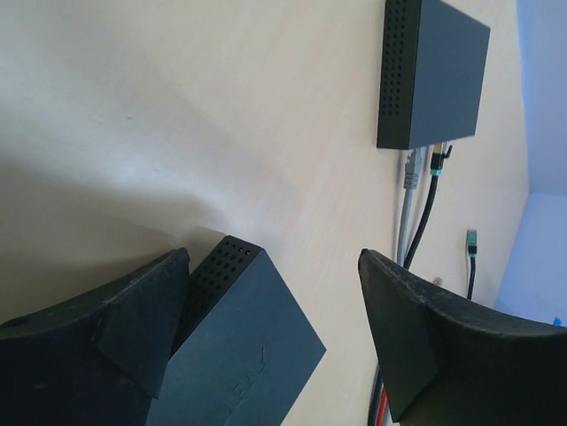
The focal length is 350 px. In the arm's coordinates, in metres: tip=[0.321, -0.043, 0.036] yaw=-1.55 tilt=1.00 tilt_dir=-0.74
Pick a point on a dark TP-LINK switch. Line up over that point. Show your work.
Dark TP-LINK switch: at (434, 44)
Where the gripper would land: (271, 255)
Gap right in the image ≈ 0.164 m
Gap up in the image ≈ 0.111 m
Image right, in the arm's axes = (cos(yaw), sin(yaw)) = (cos(-1.55), sin(-1.55)) = (0.021, -1.000)
Image up, in the arm's axes = (-sin(yaw), cos(yaw)) = (1.000, 0.021)
Move = gap right · image right + gap up · image up = 0.164 · (0.021, -1.000) + 0.111 · (1.000, 0.021) = (0.114, -0.162) m
Target = tip + move = (0.321, -0.043) + (0.114, -0.162) = (0.435, -0.205) m
Distance to move = √(0.114² + (-0.162)²) = 0.198 m
Lined up before the move (within 0.02 m)? 0.198 ≥ 0.02, so no
